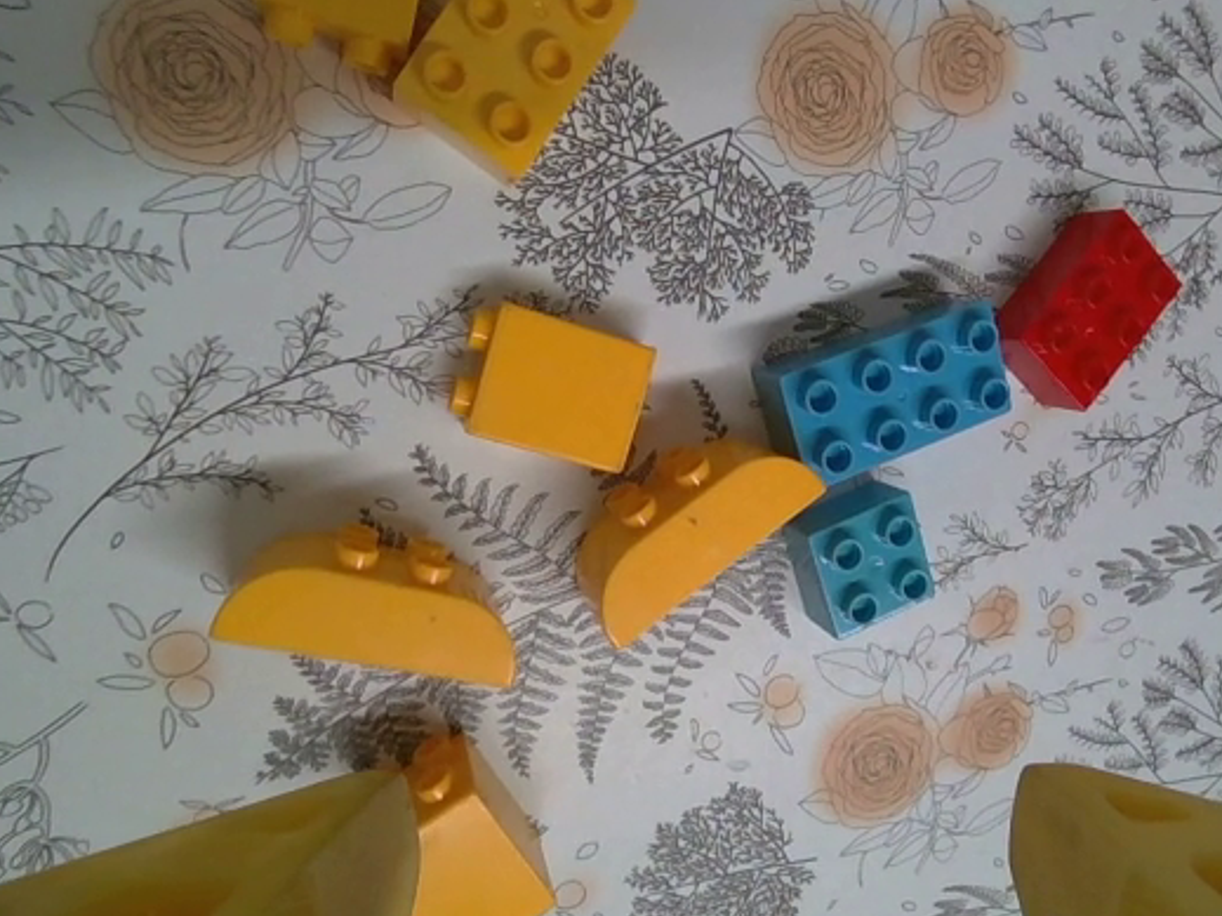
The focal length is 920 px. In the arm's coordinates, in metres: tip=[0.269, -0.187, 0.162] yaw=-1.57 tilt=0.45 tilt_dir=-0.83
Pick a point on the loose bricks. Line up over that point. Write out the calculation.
Loose bricks: at (884, 389)
Spot straight below the gripper: (513, 527)
Gap right in the picture ~ 0.091 m
Gap up in the picture ~ 0.033 m
Picture right, in the arm's axes = (cos(yaw), sin(yaw)) = (cos(-1.57), sin(-1.57)) = (0.001, -1.000)
Picture up, in the arm's axes = (-sin(yaw), cos(yaw)) = (1.000, 0.001)
Move = gap right * picture right + gap up * picture up = 0.091 * (0.001, -1.000) + 0.033 * (1.000, 0.001) = (0.033, -0.091) m
Target = tip + move = (0.269, -0.187) + (0.033, -0.091) = (0.302, -0.278) m
Distance to move = sqrt(0.033**2 + (-0.091)**2) = 0.097 m
Lined up before the move (within 0.02 m)? 0.097 >= 0.02, so no
